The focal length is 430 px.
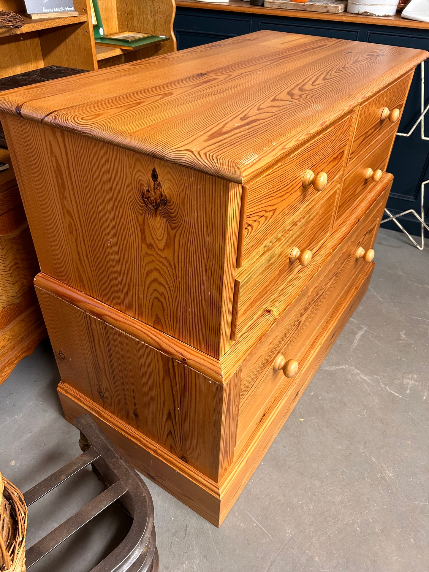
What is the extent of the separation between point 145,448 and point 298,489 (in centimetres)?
47

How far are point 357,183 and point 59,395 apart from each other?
3.73ft

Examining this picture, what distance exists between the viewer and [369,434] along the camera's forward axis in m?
1.43

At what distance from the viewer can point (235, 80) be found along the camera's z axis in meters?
0.98

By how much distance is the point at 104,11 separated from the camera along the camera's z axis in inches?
77.9

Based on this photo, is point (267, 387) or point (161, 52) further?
point (161, 52)

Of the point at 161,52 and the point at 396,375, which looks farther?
the point at 161,52

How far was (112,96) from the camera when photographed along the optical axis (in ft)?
2.78

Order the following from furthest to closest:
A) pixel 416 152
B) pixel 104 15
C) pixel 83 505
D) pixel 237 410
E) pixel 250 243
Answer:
1. pixel 416 152
2. pixel 104 15
3. pixel 83 505
4. pixel 237 410
5. pixel 250 243

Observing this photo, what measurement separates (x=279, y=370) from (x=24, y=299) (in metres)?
0.82

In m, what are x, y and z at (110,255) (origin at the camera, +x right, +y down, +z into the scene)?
(-0.22, -0.06, 0.90)

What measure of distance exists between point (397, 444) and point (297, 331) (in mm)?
540

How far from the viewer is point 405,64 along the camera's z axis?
1185 mm

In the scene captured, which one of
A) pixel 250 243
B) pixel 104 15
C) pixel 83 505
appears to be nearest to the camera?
pixel 250 243

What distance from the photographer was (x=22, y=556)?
2.26 ft

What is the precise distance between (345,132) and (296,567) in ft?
3.57

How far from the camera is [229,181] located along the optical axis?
64 cm

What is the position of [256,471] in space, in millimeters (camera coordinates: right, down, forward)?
(129, 567, 1313)

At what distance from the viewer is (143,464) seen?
4.11 feet

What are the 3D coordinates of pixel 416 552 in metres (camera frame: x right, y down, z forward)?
(0.54, 0.71, 1.14)

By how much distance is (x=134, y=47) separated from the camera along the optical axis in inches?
71.0

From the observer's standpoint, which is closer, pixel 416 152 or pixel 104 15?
pixel 104 15

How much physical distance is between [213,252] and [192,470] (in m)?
0.66
